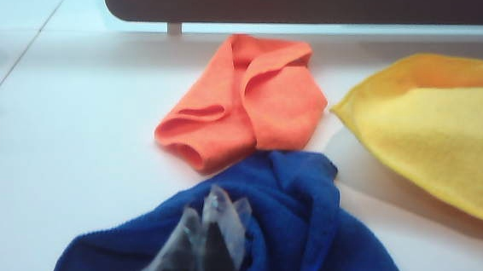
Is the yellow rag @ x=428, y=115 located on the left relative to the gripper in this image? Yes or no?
No.
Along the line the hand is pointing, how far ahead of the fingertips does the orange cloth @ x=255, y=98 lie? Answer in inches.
11.5 inches.
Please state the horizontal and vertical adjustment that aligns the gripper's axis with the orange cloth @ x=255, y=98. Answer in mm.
Right 24 millimetres, down 142 millimetres.
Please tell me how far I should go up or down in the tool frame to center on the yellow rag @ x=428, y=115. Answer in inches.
Down 4.5 inches.
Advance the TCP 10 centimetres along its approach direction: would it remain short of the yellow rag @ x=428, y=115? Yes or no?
Yes.
